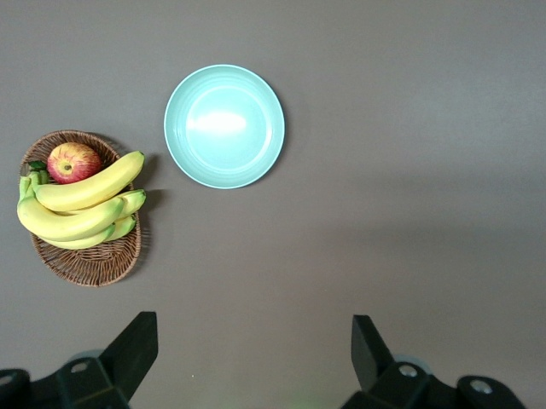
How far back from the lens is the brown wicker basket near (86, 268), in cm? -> 61.1 cm
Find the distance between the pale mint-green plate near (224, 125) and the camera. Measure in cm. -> 55.5 cm
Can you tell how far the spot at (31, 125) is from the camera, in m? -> 0.581 m
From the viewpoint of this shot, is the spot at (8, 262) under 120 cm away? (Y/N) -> Y
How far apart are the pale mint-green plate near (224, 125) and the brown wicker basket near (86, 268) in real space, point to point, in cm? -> 37.1 cm
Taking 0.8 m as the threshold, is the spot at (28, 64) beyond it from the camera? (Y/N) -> N
